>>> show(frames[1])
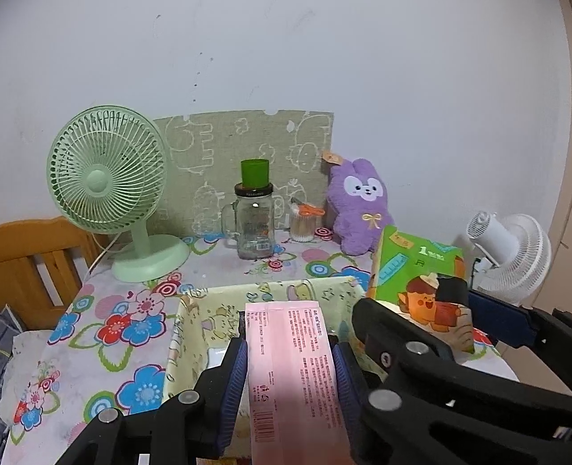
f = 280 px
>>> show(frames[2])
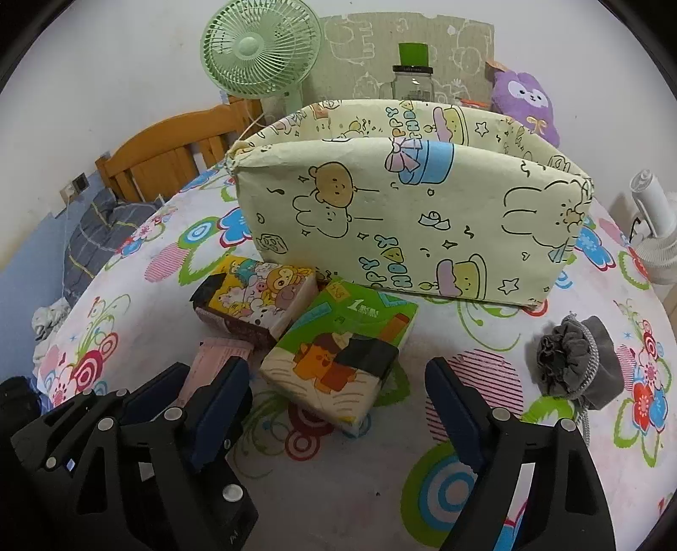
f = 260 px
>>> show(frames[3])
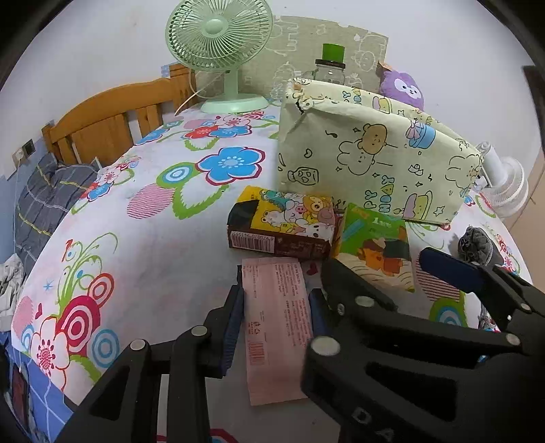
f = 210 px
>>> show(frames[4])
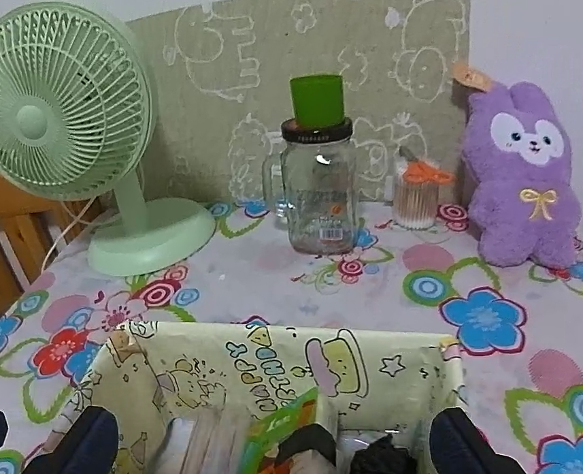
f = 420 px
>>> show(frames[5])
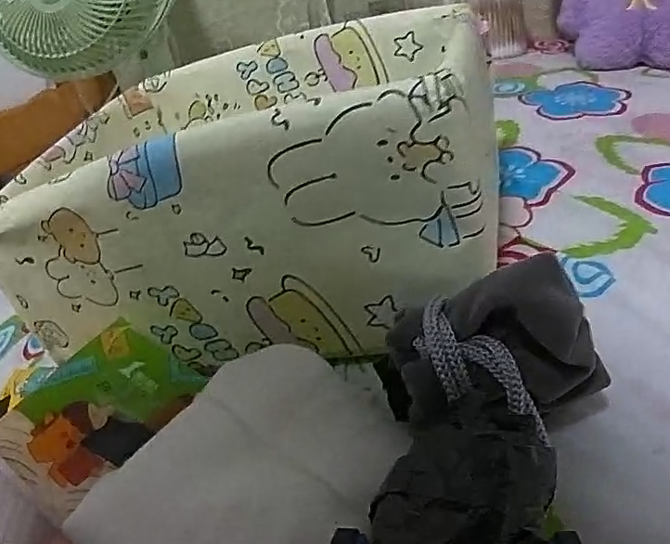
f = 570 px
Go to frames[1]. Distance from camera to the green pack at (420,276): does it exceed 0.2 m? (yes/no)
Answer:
no
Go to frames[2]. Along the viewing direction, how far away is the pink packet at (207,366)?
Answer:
Looks like 0.135 m.
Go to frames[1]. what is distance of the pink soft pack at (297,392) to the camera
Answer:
Somewhere near 0.096 m.
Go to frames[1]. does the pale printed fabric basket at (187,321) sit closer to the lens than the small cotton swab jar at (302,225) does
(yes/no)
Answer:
yes
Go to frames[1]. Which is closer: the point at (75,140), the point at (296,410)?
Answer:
Should be the point at (296,410).
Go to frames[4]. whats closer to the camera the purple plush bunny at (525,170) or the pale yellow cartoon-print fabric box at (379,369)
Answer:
The nearer one is the pale yellow cartoon-print fabric box.
